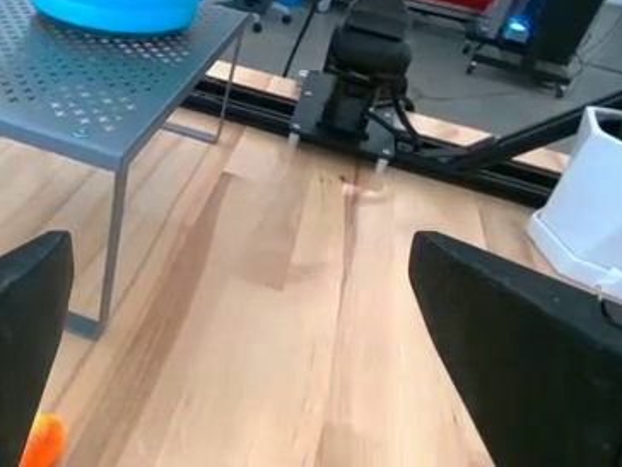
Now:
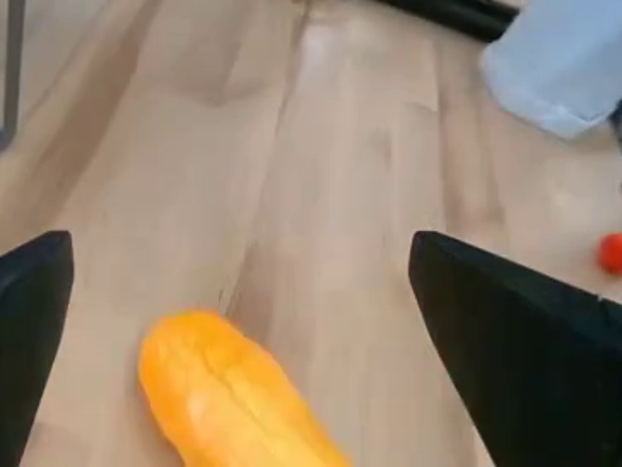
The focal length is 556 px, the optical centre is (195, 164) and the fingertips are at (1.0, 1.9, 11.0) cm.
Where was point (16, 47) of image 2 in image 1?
[114, 255]
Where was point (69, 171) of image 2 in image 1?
[154, 359]
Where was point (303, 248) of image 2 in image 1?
[375, 425]
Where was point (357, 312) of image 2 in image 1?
out of view
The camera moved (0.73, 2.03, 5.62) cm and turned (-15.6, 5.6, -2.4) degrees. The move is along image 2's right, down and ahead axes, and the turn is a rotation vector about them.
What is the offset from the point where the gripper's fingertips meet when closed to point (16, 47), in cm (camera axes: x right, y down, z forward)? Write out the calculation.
Match in image 1: (114, 255)
Lens distortion: small
Without the rotation = (114, 255) rotated by (15.6, -5.6, 2.4) degrees = (57, 98)
Disparity in y = 98 - 47 = 51 px
Pixels from centre = 98 - 164 = -66 px
Depth = (focal length · move down - pixels from centre · move ahead) / disparity = (556 · 2.03 - (-66) · 5.62) / 51 = (1128.68 - (-370.92)) / 51 = 1499.6 / 51 = 29.4 cm
Right of the camera = (x - centre x) · depth / focal length = (16 - 195) · 29.4 / 556 = -9.5 cm
Down from the camera = (y - centre y) · depth / focal length = (47 - 164) · 29.4 / 556 = -6.2 cm
From the fingertips = (right, down, depth) - fingertips = (-9.5, -6.2, 29.4) - (1.0, 1.9, 11.0) = (-10.5, -8.1, 18.4) cm
Between the fingers? no
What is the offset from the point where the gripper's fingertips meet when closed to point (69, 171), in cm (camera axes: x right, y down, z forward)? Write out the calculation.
Match in image 1: (154, 359)
Lens distortion: small
Without the rotation = (154, 359) rotated by (15.6, -5.6, 2.4) degrees = (98, 199)
Disparity in x = 98 - 69 = 29 px
Pixels from centre = 98 - 195 = -97 px
Depth = (focal length · move right - pixels from centre · move ahead) / disparity = (556 · 0.73 - (-97) · 5.62) / 29 = (405.88 - (-545.14)) / 29 = 951.02 / 29 = 32.8 cm
Right of the camera = (x - centre x) · depth / focal length = (69 - 195) · 32.8 / 556 = -7.4 cm
Down from the camera = (y - centre y) · depth / focal length = (171 - 164) · 32.8 / 556 = 0.4 cm
From the fingertips = (right, down, depth) - fingertips = (-7.4, 0.4, 32.8) - (1.0, 1.9, 11.0) = (-8.4, -1.5, 21.8) cm
Between the fingers? no
